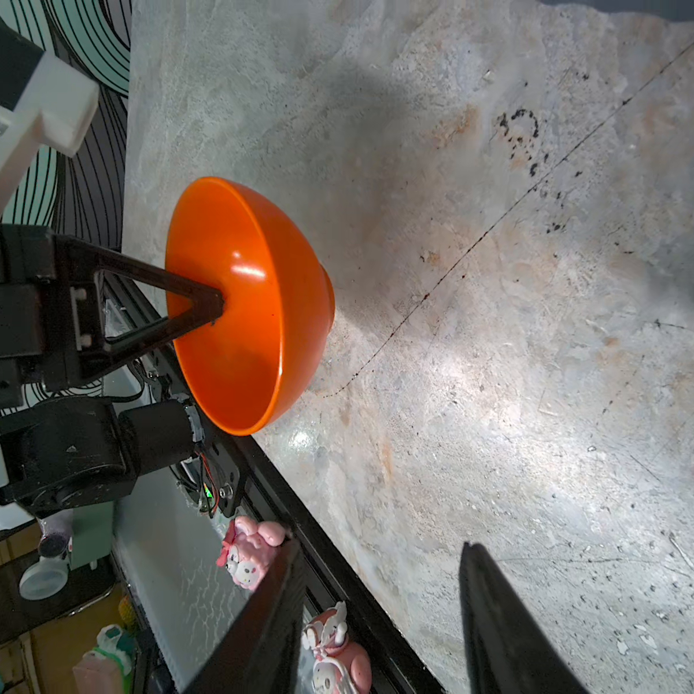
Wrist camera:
Q: the move, not forward, that aims the claw at the orange bowl located at <238, 247> in inches?
A: 3.0 inches to the left; 1.3 inches up.
Q: would 4.9 inches of forward travel leave the gripper short of the orange bowl located at <238, 247>
A: Yes.
